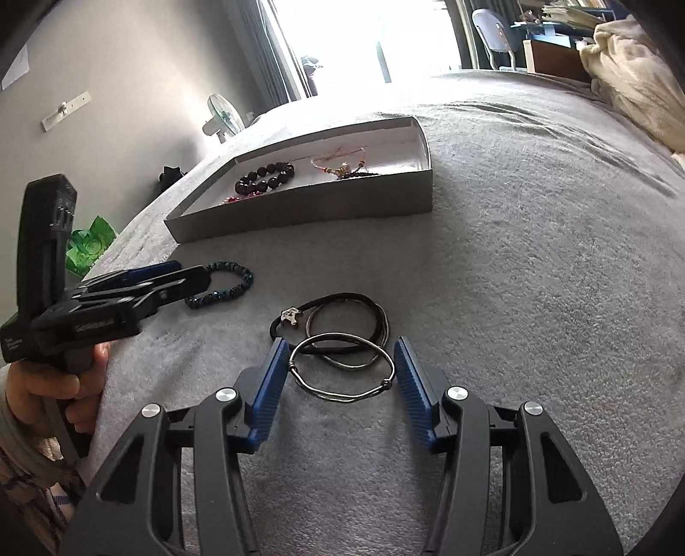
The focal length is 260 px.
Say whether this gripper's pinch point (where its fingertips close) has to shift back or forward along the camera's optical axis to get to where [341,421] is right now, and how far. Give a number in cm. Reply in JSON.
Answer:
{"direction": "back", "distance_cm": 2.6}

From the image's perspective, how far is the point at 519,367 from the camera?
0.093m

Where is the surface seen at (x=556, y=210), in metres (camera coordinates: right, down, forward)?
(0.173, -0.056, 0.151)

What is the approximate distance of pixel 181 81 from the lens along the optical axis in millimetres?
1249

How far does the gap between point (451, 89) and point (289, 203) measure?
67.0cm

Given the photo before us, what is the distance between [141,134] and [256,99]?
1.376 meters

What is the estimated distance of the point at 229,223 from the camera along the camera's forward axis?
23.7 centimetres

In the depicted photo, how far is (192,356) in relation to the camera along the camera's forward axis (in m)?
0.144

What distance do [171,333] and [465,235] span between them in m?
0.223

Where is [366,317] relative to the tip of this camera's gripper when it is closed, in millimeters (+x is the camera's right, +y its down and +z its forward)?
(13, -17, 12)

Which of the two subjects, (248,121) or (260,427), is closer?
(260,427)

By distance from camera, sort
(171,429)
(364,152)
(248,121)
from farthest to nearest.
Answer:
(248,121)
(364,152)
(171,429)

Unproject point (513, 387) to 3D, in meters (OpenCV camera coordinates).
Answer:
(0.075, 0.046, 0.088)

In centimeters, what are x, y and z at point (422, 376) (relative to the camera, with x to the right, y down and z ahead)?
(3.0, 3.4, 8.6)

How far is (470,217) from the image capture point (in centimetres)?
17.1

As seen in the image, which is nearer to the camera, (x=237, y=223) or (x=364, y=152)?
(x=237, y=223)

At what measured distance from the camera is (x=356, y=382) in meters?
0.115

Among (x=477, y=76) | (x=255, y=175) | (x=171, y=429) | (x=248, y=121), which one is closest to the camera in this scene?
(x=171, y=429)

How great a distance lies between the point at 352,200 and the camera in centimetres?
19.7

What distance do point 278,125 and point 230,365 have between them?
73.0cm

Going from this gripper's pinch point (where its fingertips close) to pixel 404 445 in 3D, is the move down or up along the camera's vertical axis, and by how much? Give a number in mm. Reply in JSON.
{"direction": "down", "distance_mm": 29}

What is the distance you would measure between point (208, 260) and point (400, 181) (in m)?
0.183

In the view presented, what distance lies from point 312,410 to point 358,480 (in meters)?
0.039

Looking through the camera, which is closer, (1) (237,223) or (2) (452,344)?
(2) (452,344)

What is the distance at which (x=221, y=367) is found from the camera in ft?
0.436

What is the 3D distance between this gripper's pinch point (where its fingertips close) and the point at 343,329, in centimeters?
1.5

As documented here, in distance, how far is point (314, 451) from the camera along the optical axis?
0.310 feet
